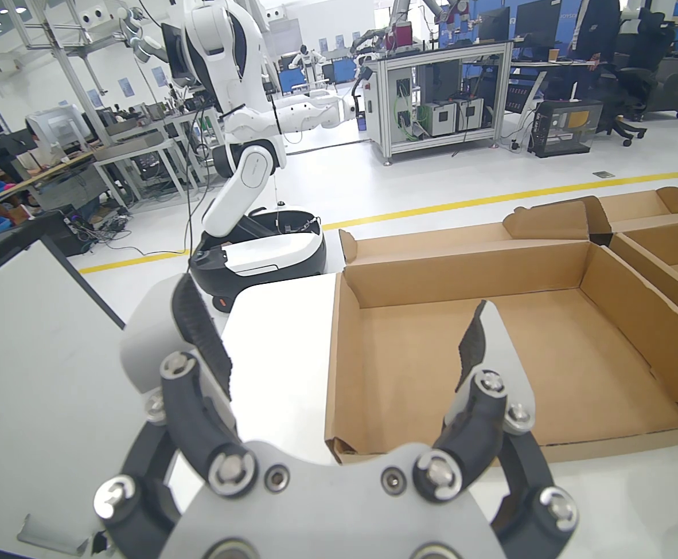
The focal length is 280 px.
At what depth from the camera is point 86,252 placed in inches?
102.29

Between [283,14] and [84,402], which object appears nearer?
[84,402]

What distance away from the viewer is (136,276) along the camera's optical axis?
208.1cm

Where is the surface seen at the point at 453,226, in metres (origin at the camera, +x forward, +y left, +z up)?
(1.886, -0.782, 0.360)

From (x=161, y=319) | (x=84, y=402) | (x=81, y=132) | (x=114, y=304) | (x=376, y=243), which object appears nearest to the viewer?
(x=161, y=319)

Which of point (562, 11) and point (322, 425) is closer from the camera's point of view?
point (322, 425)

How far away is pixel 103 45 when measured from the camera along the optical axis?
2.97 meters

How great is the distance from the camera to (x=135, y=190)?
3.41 metres

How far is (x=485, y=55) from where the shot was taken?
8.497 ft

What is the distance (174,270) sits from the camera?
205.1 cm

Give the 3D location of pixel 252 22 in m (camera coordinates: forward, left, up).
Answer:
(0.967, 0.318, 0.941)

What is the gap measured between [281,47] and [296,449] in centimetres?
555.1

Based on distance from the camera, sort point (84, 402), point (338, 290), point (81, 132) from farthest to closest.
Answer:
point (81, 132), point (84, 402), point (338, 290)

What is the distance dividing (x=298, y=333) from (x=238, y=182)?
1069 mm

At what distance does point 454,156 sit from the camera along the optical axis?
9.371 feet

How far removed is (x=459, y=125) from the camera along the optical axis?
9.489 ft

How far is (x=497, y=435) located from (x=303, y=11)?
575.5cm

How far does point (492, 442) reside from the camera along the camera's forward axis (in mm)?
66

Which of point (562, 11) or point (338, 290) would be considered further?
point (562, 11)

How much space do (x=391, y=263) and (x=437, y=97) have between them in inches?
135.57

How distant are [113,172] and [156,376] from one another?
14.765ft

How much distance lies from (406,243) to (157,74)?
542.6 cm

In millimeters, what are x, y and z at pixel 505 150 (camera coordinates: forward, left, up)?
(2761, -1686, 1307)
